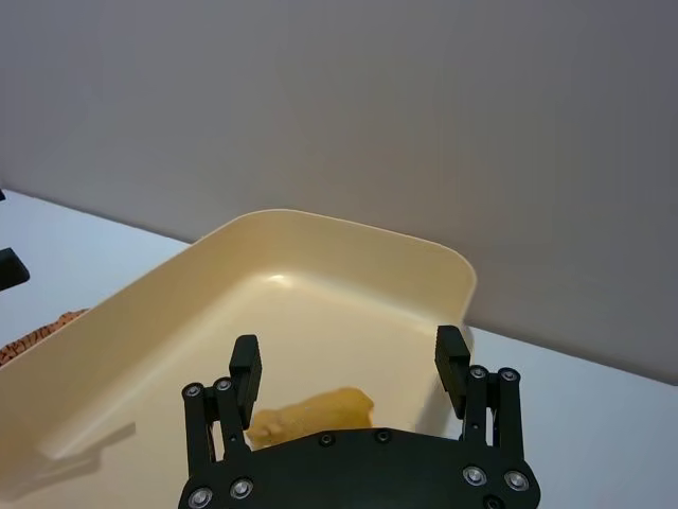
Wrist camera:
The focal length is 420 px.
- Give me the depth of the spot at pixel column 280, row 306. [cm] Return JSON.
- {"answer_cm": 42.9}
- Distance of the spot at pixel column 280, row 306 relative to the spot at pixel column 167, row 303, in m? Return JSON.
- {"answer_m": 0.109}
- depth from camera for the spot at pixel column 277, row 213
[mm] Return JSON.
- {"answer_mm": 434}
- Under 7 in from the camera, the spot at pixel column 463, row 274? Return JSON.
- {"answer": false}
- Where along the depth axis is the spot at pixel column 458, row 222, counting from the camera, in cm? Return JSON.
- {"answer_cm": 36.2}
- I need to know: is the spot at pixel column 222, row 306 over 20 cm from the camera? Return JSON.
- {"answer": true}
